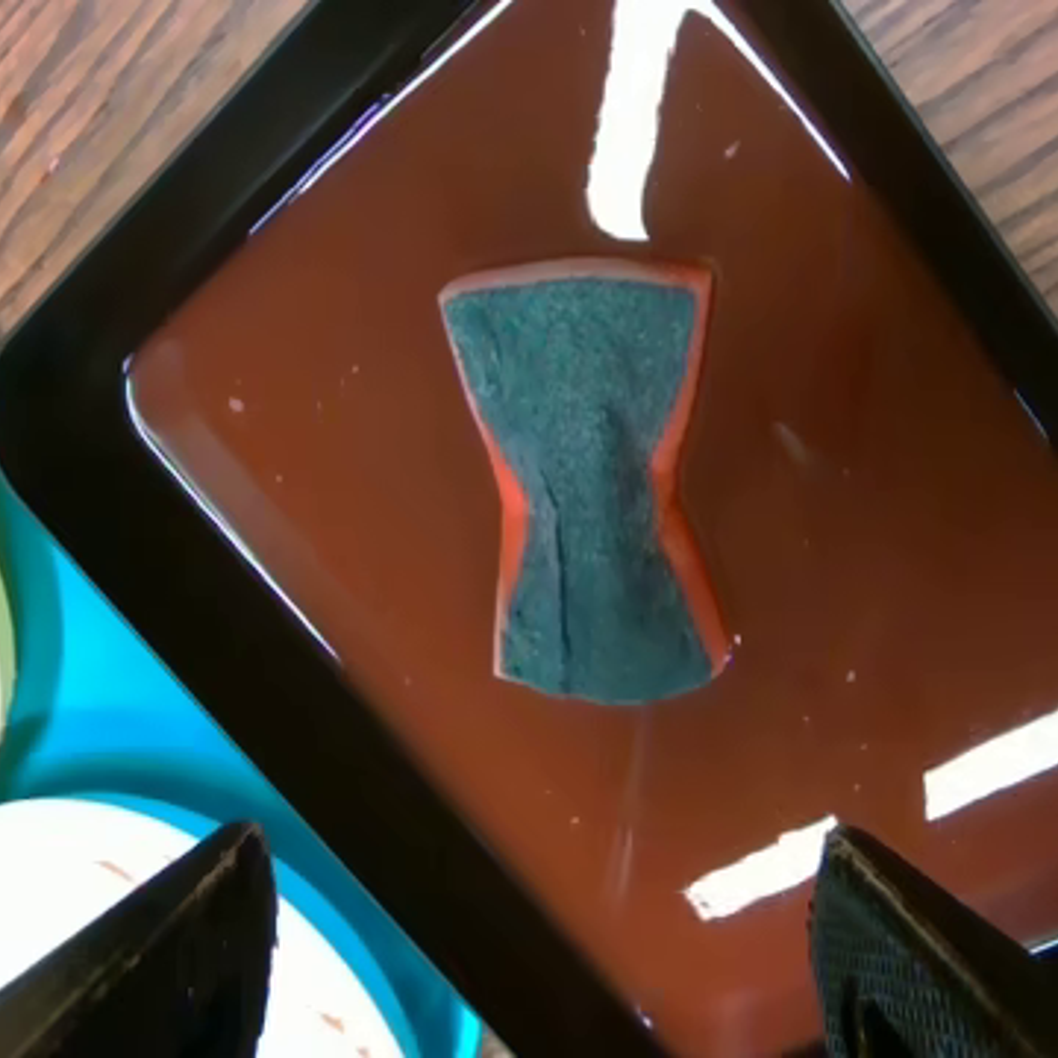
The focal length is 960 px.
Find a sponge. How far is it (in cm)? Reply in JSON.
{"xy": [601, 483], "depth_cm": 19.0}
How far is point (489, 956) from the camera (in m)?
0.247
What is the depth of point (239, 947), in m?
0.086
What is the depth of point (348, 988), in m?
0.269
